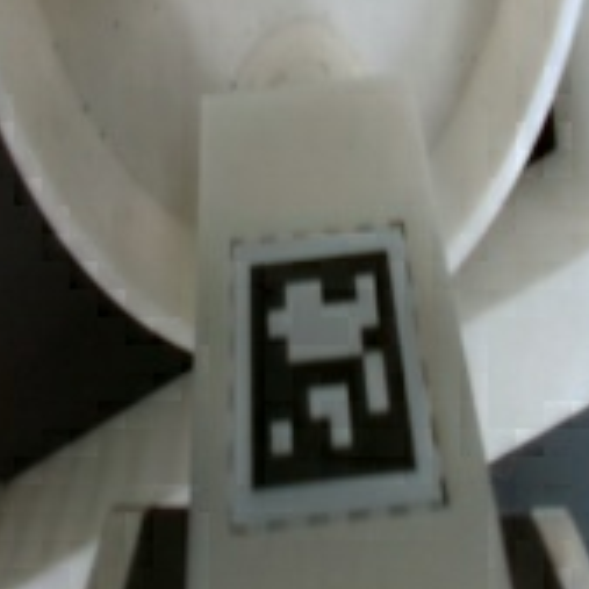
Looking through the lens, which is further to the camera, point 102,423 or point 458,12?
point 102,423

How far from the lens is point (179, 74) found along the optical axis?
0.10m

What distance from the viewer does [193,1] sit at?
0.10 meters

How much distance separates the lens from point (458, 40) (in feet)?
0.33

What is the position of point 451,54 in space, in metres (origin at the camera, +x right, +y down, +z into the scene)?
(0.029, -0.025, 0.100)

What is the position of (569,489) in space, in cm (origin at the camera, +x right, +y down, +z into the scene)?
(7.8, 3.1, 15.7)

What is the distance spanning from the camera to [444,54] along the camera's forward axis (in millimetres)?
100

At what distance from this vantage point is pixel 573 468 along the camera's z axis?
6.14 inches

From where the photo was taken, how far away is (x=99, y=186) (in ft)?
0.31

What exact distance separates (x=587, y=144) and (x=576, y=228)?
0.033ft

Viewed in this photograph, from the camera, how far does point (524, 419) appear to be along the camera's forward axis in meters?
0.12

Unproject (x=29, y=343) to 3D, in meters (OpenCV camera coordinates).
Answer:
(-0.067, 0.007, 0.142)

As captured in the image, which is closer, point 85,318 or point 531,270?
point 531,270

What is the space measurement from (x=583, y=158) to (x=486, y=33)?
0.115 ft

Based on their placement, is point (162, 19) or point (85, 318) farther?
point (85, 318)

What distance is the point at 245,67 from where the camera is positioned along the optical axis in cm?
10.5

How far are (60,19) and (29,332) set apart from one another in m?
0.06

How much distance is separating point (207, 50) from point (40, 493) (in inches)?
3.13

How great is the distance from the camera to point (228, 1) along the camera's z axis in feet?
0.34

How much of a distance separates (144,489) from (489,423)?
0.07m

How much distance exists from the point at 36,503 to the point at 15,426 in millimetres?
17
